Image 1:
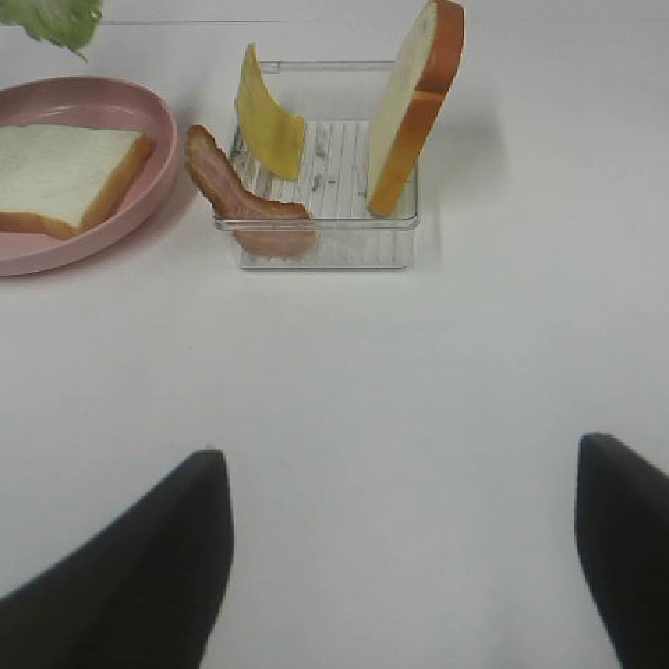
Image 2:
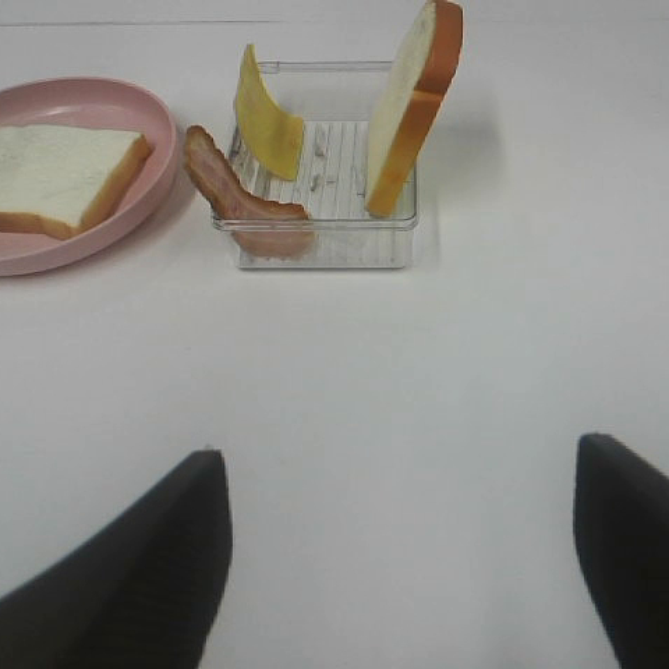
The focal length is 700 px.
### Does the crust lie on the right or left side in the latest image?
right

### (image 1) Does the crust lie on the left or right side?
right

